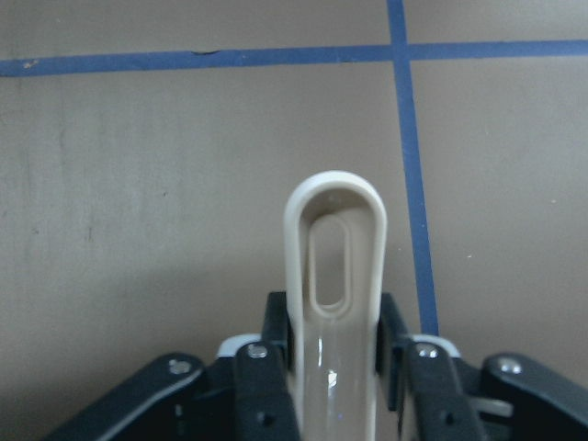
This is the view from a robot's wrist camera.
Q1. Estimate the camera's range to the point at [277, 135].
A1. 225mm.

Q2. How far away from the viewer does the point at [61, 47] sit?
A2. 222mm.

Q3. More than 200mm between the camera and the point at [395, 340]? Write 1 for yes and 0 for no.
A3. 0

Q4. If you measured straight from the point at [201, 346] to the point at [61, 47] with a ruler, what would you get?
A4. 172mm.

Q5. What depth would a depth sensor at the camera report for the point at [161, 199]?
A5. 217mm.

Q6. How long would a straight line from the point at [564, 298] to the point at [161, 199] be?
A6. 219mm.

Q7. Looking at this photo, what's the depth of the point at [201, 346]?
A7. 211mm.

